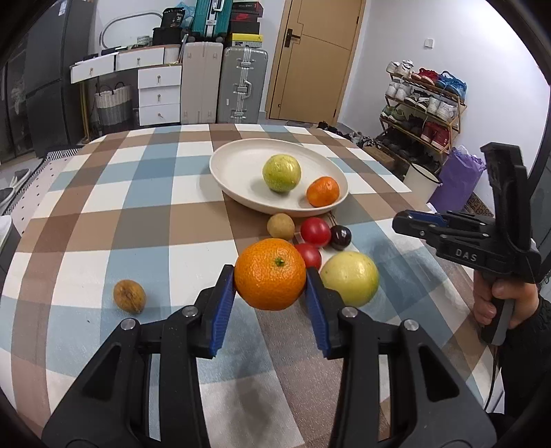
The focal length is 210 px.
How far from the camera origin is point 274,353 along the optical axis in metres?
0.153

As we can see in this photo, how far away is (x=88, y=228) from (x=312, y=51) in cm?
280.1

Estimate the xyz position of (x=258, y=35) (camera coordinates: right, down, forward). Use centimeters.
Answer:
(-10.0, -161.8, 138.7)

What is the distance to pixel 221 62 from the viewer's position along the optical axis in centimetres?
140.3

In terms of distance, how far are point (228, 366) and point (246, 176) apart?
28.5cm

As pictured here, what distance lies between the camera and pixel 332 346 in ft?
0.201

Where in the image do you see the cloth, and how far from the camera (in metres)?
[103, 214], 0.226 metres

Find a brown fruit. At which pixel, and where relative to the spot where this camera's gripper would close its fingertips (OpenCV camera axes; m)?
(281,226), offset (0.013, -0.024, 0.108)

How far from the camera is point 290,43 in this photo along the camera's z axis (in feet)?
6.121

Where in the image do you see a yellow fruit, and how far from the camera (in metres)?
(350,278), 0.168 metres

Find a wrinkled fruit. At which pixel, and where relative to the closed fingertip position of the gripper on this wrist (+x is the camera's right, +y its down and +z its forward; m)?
(128,295), offset (-0.116, 0.031, 0.008)

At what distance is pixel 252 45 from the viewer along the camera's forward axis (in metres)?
1.443

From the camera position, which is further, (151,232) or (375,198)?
(375,198)

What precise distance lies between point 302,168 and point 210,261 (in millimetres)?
252

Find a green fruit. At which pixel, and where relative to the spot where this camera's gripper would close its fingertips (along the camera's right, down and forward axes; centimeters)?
(281,172), offset (1.7, -9.6, 16.1)

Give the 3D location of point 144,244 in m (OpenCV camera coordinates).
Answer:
(-0.143, 0.033, 0.211)

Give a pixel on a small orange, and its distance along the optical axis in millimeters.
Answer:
(323, 191), 290 millimeters

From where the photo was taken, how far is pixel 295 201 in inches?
12.72

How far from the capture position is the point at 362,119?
2351mm

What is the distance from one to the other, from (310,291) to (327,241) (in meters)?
0.152

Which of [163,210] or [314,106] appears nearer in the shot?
[163,210]

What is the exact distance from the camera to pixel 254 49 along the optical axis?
54.48 inches

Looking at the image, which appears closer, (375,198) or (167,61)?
(375,198)
